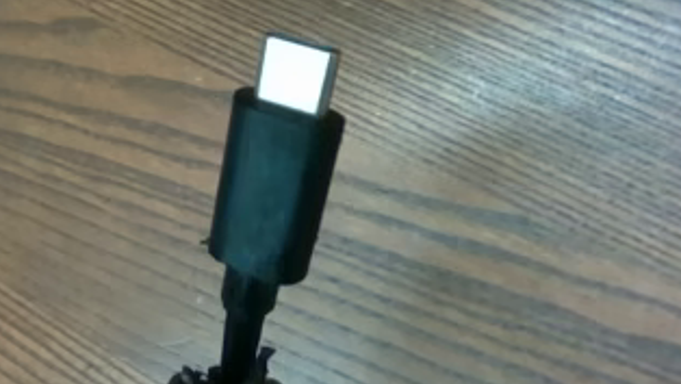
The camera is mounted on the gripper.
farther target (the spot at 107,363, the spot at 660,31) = The spot at 107,363.
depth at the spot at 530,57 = 9 inches.
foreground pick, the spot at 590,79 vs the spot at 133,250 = The spot at 590,79.
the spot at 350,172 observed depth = 10 inches.
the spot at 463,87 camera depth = 10 inches.
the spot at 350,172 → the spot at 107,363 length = 5 inches.
